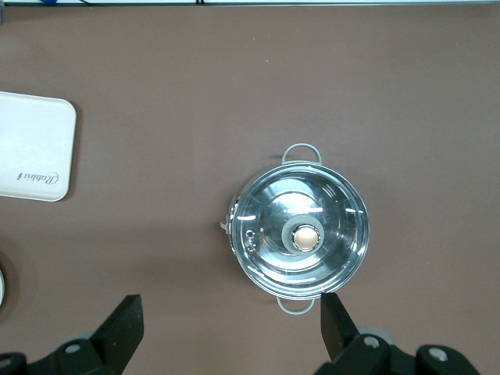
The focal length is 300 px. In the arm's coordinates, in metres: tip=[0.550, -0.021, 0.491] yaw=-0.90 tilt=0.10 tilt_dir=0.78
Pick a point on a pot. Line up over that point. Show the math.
Pot: at (295, 226)
Where the gripper would land: (246, 218)
Offset right in the image ≈ 0.080 m
Offset up in the image ≈ -0.006 m
Image right, in the arm's axes = (cos(yaw), sin(yaw)) = (cos(-0.90), sin(-0.90)) = (0.622, -0.783)
Image up, in the arm's axes = (-sin(yaw), cos(yaw)) = (0.783, 0.622)
Move = offset right · image right + offset up · image up = 0.080 · (0.622, -0.783) + (-0.006) · (0.783, 0.622) = (0.045, -0.066) m
Target = tip + move = (0.550, -0.021) + (0.045, -0.066) = (0.595, -0.087) m
Length of the move = √(0.045² + (-0.066)²) = 0.080 m
Lined up already (within 0.02 m)? 0.080 ≥ 0.02, so no
